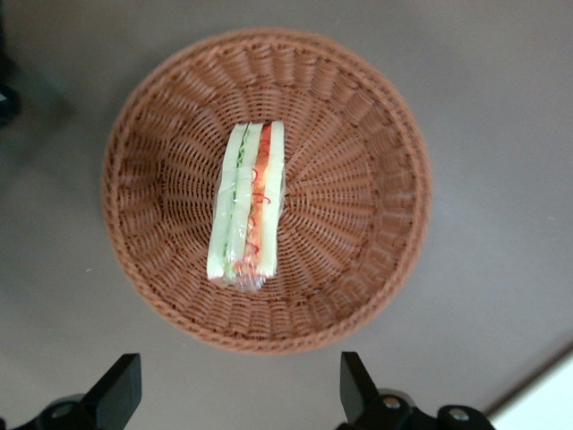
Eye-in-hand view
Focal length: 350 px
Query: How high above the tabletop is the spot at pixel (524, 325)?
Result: 0.0 centimeters.
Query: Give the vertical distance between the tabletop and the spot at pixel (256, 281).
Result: 12.8 centimeters.
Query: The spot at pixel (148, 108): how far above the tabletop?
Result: 4.5 centimeters.
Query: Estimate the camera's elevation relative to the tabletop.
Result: 36.2 centimeters.
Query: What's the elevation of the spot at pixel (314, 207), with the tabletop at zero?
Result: 1.7 centimeters.
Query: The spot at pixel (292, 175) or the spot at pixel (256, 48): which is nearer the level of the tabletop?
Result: The spot at pixel (292, 175).
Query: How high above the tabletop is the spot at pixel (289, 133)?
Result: 1.7 centimeters.
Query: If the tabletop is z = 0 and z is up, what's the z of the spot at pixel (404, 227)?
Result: 4.7 centimeters.
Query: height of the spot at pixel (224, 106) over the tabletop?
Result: 1.6 centimeters.
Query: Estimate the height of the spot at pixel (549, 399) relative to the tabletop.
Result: 0.0 centimeters.
